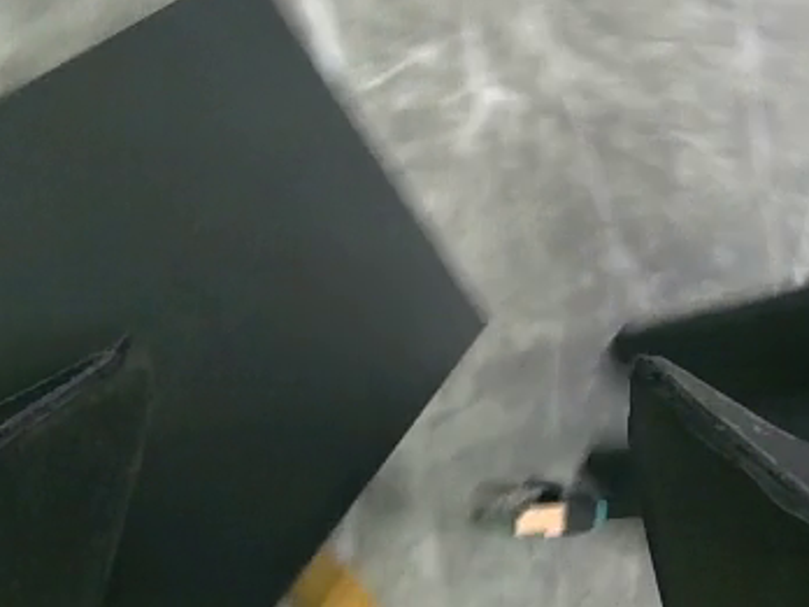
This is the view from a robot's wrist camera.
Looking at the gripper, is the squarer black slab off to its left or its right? left
